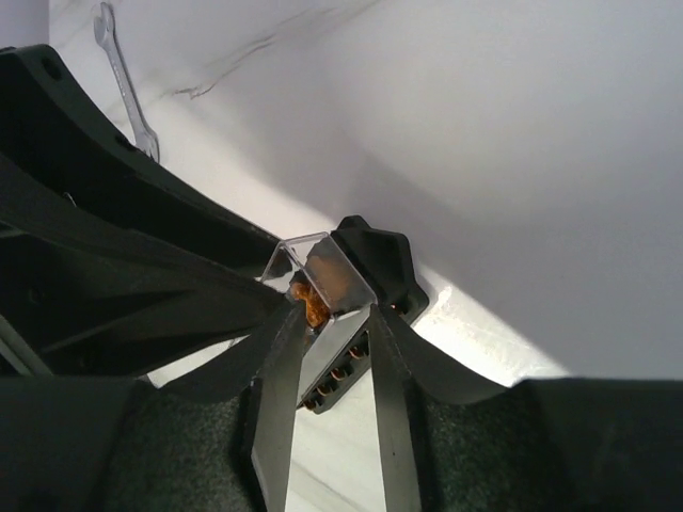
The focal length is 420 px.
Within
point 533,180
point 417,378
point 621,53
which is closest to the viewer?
point 417,378

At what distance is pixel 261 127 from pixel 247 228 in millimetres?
88

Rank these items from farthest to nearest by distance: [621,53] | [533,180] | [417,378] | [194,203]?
[194,203]
[533,180]
[621,53]
[417,378]

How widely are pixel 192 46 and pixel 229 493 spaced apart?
288mm

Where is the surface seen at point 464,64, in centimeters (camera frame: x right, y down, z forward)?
(4.2, -6.8, 14.5)

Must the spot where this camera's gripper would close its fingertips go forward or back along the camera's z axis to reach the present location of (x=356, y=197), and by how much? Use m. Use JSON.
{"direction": "forward", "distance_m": 0.039}

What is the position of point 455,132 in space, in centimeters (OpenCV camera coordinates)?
(4.0, -4.5, 15.1)

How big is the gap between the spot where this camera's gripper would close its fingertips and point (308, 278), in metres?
0.02

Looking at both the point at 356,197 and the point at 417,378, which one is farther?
the point at 356,197

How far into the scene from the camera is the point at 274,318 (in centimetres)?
12.0

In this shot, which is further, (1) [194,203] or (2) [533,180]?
(1) [194,203]

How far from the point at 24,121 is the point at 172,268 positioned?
7.0cm

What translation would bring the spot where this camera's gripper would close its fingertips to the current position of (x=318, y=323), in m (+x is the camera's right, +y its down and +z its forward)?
(-0.004, 0.007, 0.012)

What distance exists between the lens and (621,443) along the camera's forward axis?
0.102ft

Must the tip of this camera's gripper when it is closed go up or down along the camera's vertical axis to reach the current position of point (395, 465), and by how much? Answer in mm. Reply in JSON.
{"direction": "down", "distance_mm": 24}

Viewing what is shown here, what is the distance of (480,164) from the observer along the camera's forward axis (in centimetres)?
14.6

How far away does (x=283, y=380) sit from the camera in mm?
94

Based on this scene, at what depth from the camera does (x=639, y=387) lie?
0.03 m

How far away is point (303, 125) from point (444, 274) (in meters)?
0.10

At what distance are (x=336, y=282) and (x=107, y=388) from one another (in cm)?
12.9

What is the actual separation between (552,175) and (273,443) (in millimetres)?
111

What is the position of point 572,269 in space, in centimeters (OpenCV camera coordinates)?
(7.0, 0.3, 12.9)

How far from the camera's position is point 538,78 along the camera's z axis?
0.13 m

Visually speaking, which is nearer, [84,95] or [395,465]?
[395,465]

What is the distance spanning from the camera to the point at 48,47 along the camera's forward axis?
14.3cm

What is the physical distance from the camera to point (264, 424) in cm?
7.0

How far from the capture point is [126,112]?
36.5cm
